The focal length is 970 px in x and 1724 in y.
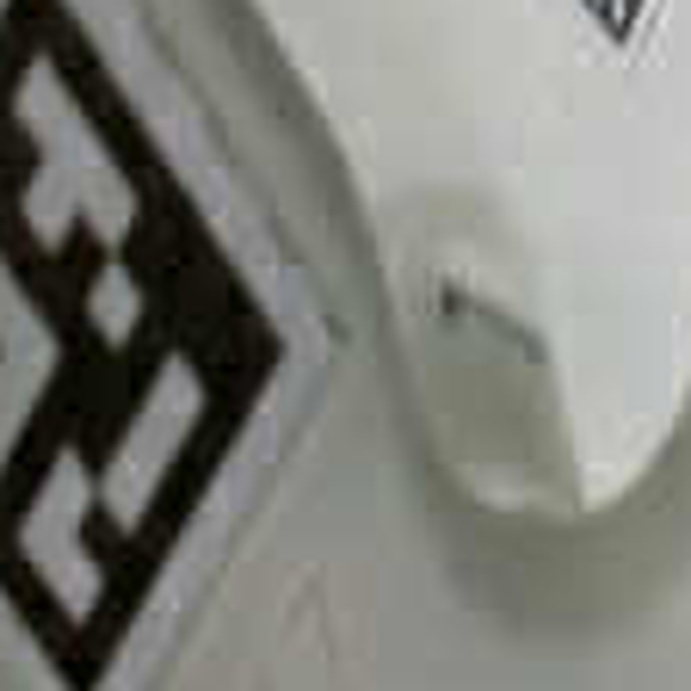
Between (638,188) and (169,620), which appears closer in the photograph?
(169,620)

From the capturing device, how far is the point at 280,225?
2.40 inches

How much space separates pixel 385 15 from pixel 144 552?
155 mm

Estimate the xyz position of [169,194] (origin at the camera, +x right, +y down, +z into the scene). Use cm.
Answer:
(-1.0, -0.5, 6.1)

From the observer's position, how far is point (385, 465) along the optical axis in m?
0.064

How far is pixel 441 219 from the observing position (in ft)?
0.718

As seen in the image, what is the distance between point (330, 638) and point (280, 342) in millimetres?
13

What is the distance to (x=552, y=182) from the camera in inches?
8.49

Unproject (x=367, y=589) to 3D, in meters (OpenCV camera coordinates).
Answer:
(0.001, 0.009, 0.067)

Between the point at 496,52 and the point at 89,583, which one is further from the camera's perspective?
the point at 496,52

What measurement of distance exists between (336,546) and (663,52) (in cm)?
16.5

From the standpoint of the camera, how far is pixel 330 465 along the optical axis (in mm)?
64

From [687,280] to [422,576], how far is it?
0.554ft

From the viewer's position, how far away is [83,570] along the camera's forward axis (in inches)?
2.62

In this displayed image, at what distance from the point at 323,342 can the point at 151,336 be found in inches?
0.42

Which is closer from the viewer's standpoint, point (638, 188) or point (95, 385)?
point (95, 385)

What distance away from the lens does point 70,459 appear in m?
0.065

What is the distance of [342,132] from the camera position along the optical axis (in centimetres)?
21.7

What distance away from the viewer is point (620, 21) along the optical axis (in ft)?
0.683

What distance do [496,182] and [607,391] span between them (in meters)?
0.039

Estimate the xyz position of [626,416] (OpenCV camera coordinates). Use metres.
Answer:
(0.066, 0.009, 0.224)
